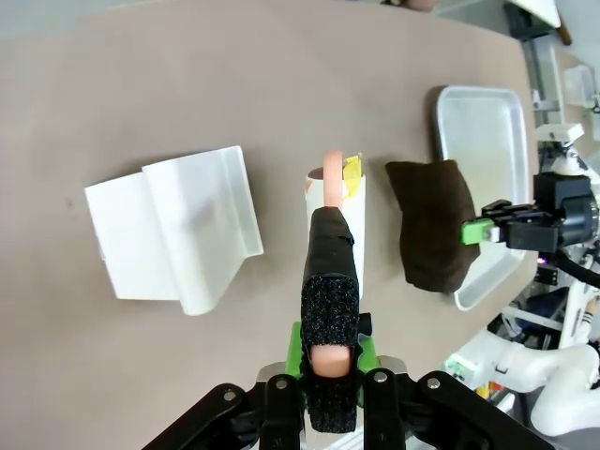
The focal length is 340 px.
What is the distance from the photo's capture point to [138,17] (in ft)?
0.811

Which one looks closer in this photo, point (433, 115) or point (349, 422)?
point (349, 422)

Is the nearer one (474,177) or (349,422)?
(349,422)

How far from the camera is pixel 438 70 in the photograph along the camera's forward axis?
45.5 cm

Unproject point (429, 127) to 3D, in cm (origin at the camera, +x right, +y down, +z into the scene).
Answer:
(18.9, -14.9, 45.7)

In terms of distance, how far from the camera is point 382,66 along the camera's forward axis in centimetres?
39.9

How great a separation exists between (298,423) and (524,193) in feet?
2.440

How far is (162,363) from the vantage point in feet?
1.011

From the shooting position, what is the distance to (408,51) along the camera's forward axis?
0.419 metres

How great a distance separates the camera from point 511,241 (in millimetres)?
313

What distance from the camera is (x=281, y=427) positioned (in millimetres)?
89

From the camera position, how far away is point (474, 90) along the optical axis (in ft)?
1.550

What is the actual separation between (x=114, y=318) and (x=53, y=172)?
144 mm

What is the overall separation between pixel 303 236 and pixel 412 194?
135 mm

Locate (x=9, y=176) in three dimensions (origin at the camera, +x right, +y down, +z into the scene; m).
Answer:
(-0.249, -0.046, 0.212)

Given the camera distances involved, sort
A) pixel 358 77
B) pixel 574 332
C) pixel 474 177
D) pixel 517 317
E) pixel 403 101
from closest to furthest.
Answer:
pixel 358 77, pixel 403 101, pixel 474 177, pixel 574 332, pixel 517 317

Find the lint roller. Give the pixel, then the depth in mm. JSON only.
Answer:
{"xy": [337, 220], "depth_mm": 174}

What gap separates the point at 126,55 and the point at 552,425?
948 millimetres
